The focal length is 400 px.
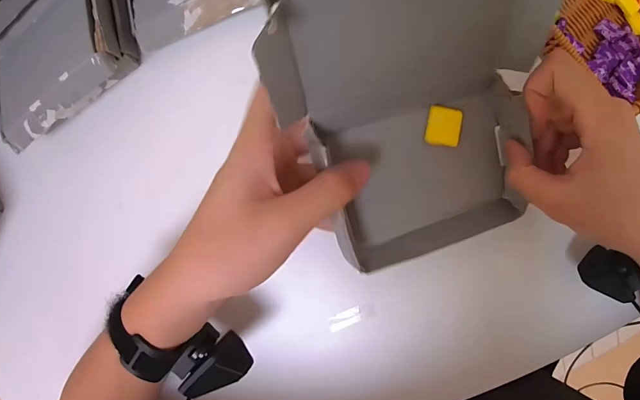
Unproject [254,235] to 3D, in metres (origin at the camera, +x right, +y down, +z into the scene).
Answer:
(-0.033, 0.017, 0.197)

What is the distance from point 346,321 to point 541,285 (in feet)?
0.54

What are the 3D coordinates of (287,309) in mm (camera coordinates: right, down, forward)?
(-28, 88, 313)

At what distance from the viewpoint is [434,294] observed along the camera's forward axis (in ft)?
0.97

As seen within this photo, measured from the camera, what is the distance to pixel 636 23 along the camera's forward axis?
9.43 inches

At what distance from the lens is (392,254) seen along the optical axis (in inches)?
9.73

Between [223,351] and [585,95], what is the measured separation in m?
0.28

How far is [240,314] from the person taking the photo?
1.032 ft

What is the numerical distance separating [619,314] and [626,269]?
0.09 metres

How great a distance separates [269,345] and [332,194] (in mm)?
173

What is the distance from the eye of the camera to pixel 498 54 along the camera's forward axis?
0.20 m

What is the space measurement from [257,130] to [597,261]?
0.845ft

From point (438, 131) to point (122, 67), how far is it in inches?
9.96

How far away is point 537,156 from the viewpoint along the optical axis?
0.773ft

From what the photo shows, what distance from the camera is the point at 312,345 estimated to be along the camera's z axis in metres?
0.31

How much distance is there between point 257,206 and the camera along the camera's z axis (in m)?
0.20

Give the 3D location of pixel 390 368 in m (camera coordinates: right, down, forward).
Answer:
(0.055, 0.139, 0.302)

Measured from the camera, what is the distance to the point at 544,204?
0.21 meters
